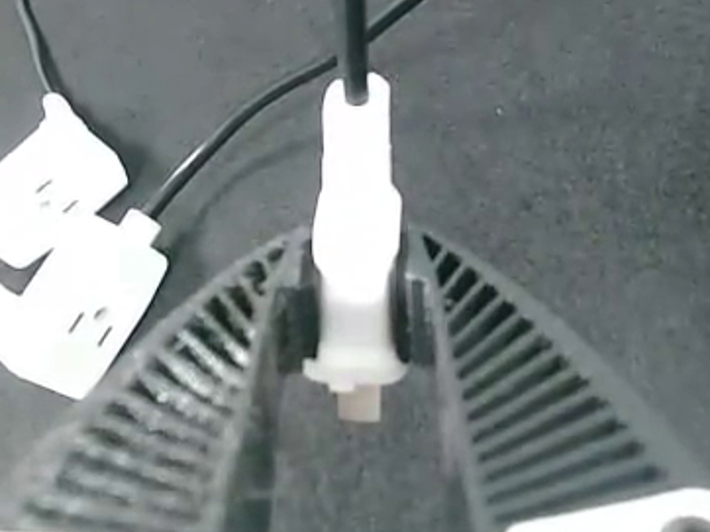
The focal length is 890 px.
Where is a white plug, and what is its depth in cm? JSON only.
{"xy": [59, 334], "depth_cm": 25.0}
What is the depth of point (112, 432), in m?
0.089
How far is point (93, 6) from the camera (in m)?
0.361
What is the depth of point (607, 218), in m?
0.214
